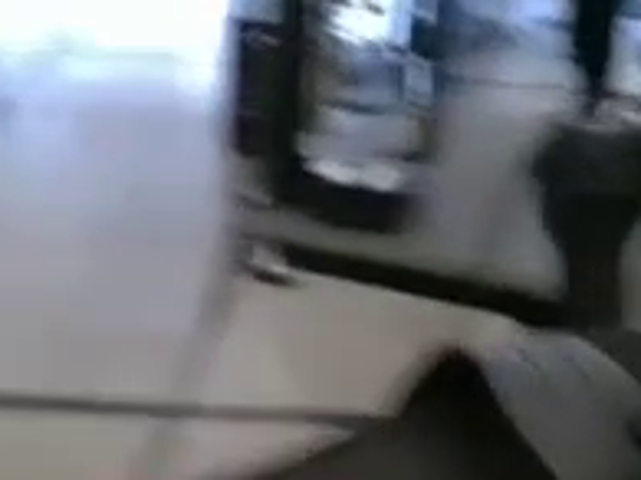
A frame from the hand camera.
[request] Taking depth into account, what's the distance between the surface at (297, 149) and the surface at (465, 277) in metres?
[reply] around 0.27 metres
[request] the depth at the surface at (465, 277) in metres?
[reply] around 1.19 metres
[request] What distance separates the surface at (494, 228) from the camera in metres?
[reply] around 1.30 metres
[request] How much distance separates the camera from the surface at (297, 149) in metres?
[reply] around 1.31 metres
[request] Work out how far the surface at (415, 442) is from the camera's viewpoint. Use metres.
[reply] around 0.46 metres
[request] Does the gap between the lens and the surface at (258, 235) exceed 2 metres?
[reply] no
